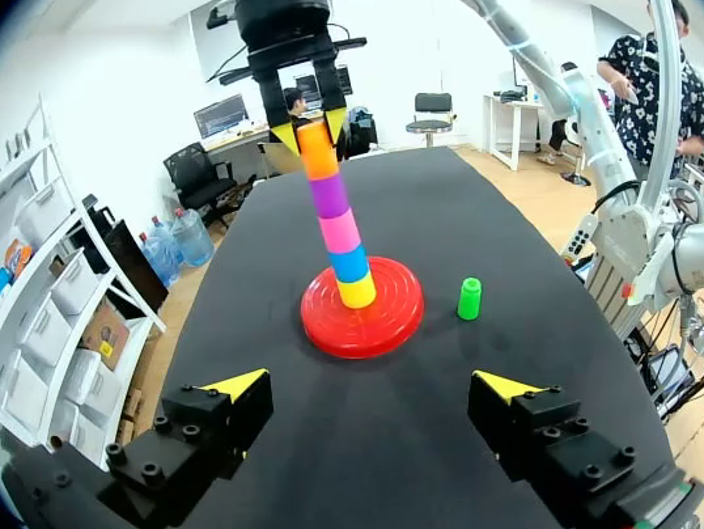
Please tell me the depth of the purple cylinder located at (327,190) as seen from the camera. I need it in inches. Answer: about 10.3 in
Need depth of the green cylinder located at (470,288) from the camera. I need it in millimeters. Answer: about 316 mm
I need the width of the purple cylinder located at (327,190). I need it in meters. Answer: about 0.033 m
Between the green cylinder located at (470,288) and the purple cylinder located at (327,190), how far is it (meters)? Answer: about 0.198 m
